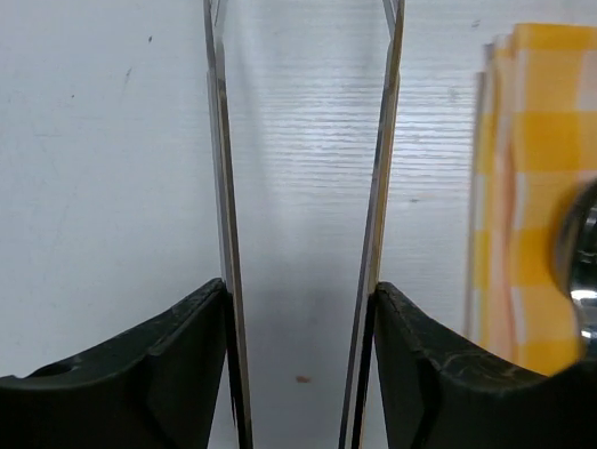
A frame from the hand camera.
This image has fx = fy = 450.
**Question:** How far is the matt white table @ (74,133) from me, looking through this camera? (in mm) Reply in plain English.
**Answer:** The matt white table @ (74,133) appears at a camera distance of 222 mm.

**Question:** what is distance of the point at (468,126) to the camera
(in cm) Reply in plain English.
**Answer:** The point at (468,126) lies at roughly 20.6 cm from the camera.

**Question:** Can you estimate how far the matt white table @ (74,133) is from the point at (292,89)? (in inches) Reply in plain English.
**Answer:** The segment joining the point at (292,89) and the matt white table @ (74,133) has a length of 4.2 in.

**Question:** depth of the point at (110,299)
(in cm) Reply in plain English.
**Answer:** Along the camera's viewing axis, the point at (110,299) is 22.3 cm out.

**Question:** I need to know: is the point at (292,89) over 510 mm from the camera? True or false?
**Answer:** false

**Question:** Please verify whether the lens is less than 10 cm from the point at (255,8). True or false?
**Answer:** false

